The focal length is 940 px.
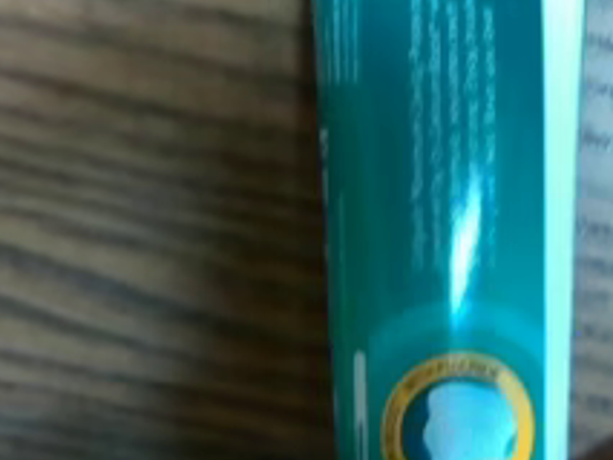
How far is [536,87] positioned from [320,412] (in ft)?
0.143

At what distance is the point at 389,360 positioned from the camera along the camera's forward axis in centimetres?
9.8

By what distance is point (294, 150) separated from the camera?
0.106 meters

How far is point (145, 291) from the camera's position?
0.110 metres

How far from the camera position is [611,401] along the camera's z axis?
0.104m

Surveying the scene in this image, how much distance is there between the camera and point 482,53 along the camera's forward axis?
0.306 feet

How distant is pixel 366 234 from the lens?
9.8cm

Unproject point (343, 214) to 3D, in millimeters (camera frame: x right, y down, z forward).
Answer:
(4, -2, 100)

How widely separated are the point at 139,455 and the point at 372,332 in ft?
0.103

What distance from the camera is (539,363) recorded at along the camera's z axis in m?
0.096

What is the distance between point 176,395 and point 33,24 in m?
0.044

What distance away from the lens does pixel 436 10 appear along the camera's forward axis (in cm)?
9.4

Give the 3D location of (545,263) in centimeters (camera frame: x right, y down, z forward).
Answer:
(2.5, 0.4, 9.6)

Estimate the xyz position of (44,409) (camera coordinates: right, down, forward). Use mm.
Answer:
(-28, 20, 112)

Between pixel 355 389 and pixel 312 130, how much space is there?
0.094 ft

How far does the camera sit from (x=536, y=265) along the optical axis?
95 mm
